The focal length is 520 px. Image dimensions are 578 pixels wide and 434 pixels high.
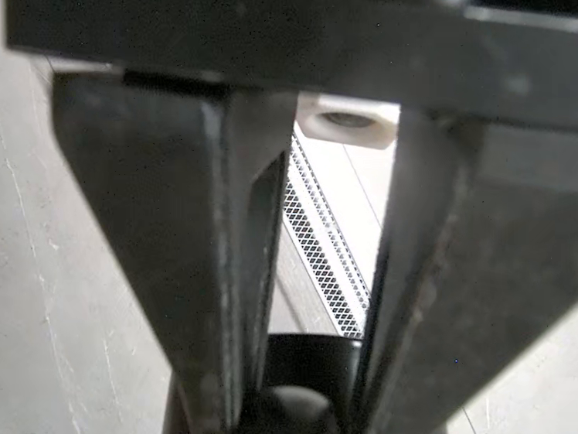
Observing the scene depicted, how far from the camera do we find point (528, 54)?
0.168 ft

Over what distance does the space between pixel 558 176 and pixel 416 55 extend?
1.9 centimetres

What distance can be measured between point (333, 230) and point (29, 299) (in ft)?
1.113

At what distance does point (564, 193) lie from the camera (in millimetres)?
56

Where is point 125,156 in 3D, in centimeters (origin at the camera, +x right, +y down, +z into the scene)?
(-1.9, -0.7, 6.1)

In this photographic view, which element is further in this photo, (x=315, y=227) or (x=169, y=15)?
(x=315, y=227)

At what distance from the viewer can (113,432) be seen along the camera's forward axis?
0.575 metres

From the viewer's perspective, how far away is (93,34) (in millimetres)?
55

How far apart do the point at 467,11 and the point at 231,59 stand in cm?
2.4

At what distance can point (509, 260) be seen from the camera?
0.060m

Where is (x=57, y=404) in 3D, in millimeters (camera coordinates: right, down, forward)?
(-253, 191, 565)

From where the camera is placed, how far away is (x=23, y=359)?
558mm

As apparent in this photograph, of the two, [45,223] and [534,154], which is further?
[45,223]

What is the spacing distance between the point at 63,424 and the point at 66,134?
593mm

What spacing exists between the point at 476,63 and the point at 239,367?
5.3 cm

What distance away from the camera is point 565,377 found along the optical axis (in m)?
0.653

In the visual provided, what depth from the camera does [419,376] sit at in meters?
0.073

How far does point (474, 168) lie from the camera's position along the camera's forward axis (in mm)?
56

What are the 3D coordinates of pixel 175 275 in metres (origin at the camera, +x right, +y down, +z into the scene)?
(-0.015, 0.007, 0.069)

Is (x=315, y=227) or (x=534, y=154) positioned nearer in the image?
(x=534, y=154)
